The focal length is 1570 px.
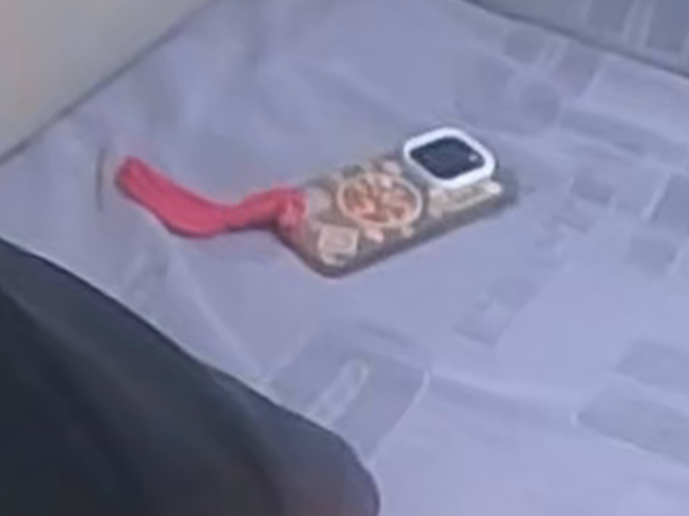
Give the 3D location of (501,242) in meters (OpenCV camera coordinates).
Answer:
(0.093, -0.009, 0.928)

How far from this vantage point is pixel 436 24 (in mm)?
1123

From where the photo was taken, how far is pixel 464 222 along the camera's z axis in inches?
36.85

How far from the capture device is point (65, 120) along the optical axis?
3.167 ft

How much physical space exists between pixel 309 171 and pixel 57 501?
0.673 meters

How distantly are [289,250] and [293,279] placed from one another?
0.021m

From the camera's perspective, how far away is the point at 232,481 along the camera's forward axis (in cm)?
35.8

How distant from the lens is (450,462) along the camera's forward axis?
0.780m

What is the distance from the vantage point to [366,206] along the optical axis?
3.045 ft

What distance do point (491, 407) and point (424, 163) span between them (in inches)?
8.39

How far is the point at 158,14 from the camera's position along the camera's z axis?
0.985 m

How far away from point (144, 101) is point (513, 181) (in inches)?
9.08

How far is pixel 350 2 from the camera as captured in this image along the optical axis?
3.759ft

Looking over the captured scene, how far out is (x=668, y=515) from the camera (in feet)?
2.510

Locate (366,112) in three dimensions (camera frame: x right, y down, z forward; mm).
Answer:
(14, -91, 999)

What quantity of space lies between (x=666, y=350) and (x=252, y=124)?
0.299m

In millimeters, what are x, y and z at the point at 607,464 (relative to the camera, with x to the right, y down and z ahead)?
(135, 106, 792)
